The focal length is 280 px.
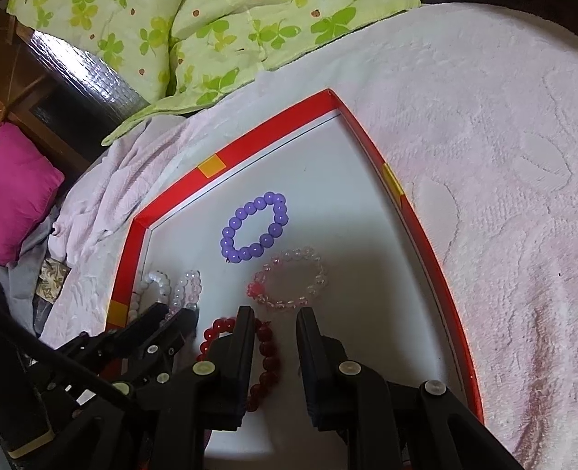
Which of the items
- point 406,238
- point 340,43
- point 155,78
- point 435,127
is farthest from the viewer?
point 155,78

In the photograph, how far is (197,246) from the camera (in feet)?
0.780

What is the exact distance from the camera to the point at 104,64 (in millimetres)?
630

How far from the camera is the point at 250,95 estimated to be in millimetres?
401

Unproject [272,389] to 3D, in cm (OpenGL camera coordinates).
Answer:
(-0.8, -8.5, -13.8)

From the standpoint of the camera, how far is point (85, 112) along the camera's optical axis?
0.761m

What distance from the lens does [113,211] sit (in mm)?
451

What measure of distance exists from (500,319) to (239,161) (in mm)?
248

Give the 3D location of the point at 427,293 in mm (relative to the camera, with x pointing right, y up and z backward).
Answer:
(69, -28, -126)

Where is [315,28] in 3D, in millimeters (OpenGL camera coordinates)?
(53, 365, -400)

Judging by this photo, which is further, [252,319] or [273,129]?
[273,129]

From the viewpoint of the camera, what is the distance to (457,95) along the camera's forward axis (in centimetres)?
18.8

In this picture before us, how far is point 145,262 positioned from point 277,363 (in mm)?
203

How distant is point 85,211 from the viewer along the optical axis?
0.455 m

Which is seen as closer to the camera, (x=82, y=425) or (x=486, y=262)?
(x=82, y=425)

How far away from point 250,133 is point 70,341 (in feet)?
0.761

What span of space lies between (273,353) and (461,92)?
0.818 feet

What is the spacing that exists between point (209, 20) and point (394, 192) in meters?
0.654

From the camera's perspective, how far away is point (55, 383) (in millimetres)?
105

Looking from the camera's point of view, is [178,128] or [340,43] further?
[178,128]

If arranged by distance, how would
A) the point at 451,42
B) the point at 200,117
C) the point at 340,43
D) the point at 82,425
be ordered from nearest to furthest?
the point at 82,425 < the point at 451,42 < the point at 340,43 < the point at 200,117

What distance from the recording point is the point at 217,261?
0.704ft

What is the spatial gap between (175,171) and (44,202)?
0.518 metres
